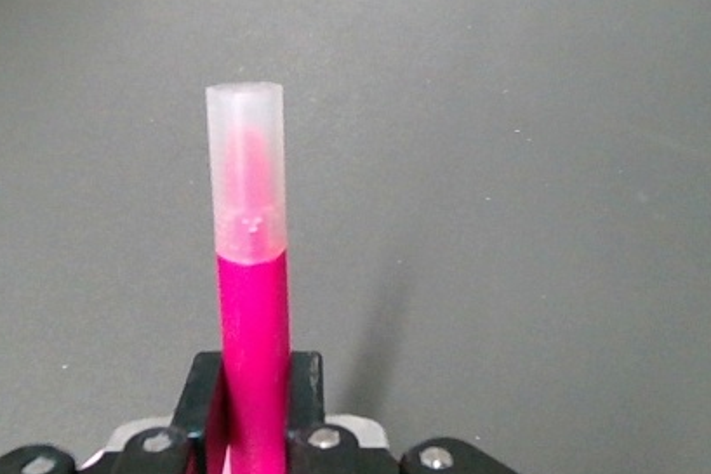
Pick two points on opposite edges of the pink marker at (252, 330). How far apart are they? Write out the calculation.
Physical size ≈ 1.4 cm
Opposite edges: (222, 331), (287, 329)
Apparent size = √((287 - 222)² + (331 - 329)²) = 65 px
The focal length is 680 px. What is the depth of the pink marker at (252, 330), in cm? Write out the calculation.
Depth = focal length · physical size / apparent size = 680 · 1.4 / 65 = 14.6 cm
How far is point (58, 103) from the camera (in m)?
0.355
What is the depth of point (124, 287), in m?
0.300
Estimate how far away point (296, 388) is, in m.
0.143
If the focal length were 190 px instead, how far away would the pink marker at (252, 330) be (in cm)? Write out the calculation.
Depth = focal length · physical size / apparent size = 190 · 1.4 / 65 = 4.1 cm
